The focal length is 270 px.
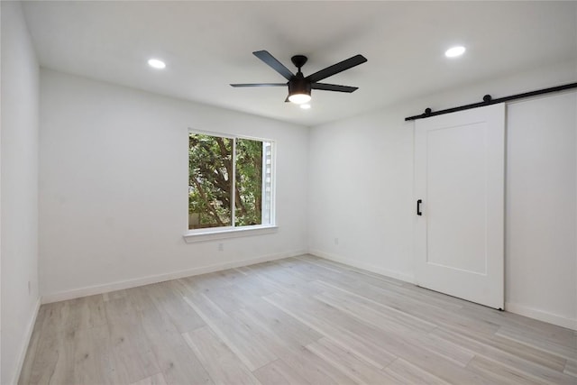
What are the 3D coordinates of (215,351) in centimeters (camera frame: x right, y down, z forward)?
(-59, 128, 214)

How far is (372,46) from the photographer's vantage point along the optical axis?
2385 mm

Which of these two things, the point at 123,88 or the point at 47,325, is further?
the point at 123,88

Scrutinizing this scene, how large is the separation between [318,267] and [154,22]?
3.85 metres

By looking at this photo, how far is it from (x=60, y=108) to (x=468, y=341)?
15.7 ft

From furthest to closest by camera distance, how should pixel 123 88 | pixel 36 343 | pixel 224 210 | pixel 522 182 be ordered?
1. pixel 224 210
2. pixel 123 88
3. pixel 522 182
4. pixel 36 343

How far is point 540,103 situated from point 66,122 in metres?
5.15

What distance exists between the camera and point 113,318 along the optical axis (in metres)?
2.64

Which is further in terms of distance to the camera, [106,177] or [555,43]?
[106,177]

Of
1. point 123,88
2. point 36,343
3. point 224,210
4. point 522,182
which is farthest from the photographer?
point 224,210

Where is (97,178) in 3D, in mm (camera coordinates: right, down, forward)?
(-2318, -175, 3234)

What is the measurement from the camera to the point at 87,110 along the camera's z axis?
3168mm

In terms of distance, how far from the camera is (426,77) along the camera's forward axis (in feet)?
9.88

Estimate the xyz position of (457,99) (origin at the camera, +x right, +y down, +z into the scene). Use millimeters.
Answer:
(2117, -1163, 3332)

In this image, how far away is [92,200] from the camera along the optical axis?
3.20m

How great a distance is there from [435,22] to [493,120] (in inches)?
63.0

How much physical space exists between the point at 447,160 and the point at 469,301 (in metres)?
1.73

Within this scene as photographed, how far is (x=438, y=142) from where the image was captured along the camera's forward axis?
3.46 metres

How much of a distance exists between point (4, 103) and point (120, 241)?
7.15ft

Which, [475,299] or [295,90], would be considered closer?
[295,90]

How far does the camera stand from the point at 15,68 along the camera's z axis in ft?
6.01

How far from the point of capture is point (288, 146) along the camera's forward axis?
16.9 feet

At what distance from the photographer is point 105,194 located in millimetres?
3283
